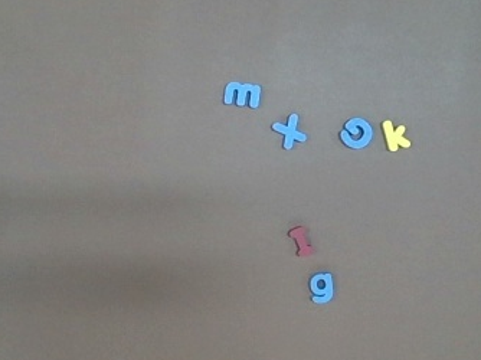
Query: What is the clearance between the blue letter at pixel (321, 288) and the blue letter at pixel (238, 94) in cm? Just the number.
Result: 19.1
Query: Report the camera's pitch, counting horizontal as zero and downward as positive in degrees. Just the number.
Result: 85
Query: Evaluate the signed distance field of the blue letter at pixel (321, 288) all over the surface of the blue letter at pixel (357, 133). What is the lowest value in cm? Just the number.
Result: 13.7
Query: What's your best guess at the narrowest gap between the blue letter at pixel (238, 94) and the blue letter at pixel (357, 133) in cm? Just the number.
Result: 9.3
